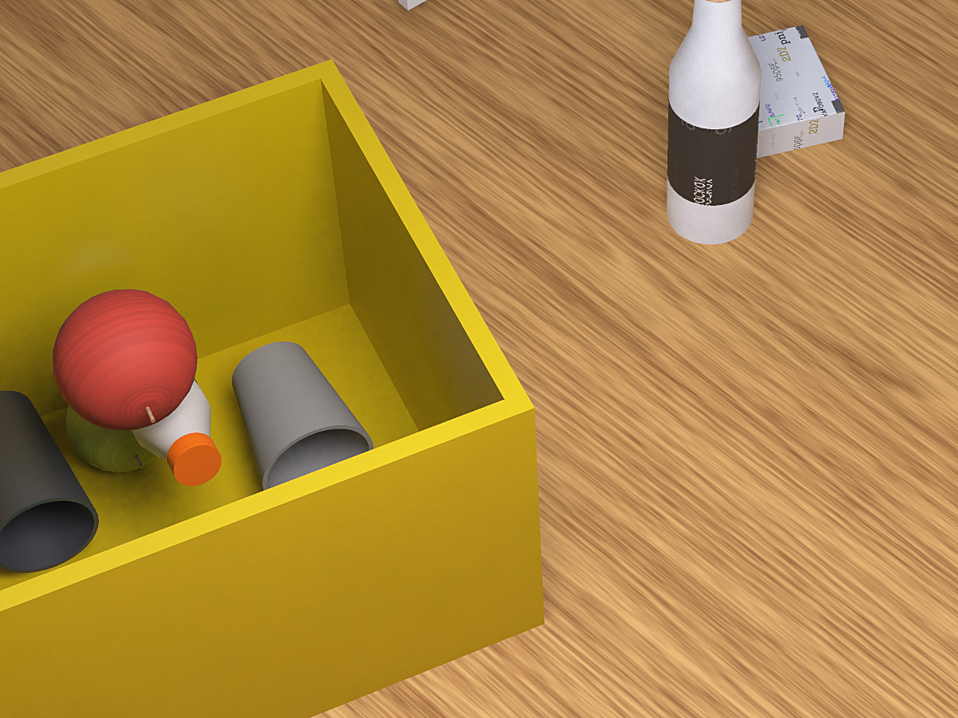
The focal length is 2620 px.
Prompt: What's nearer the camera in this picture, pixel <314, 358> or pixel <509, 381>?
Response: Pixel <509, 381>

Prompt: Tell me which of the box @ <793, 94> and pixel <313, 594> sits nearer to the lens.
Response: Pixel <313, 594>

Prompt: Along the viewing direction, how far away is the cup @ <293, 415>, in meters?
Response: 1.63 meters

